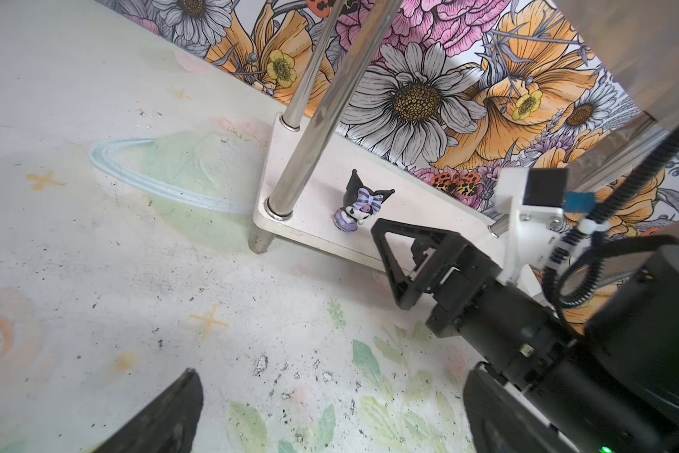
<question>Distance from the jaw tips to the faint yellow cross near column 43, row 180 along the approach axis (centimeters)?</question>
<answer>17.5 centimeters</answer>
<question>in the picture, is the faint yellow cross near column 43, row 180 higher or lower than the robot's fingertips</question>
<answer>higher</answer>
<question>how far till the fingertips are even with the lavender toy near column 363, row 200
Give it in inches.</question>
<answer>7.7 inches</answer>
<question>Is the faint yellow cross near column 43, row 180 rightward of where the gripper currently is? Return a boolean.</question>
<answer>false</answer>
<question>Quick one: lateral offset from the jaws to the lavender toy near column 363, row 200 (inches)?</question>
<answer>1.2 inches to the right</answer>
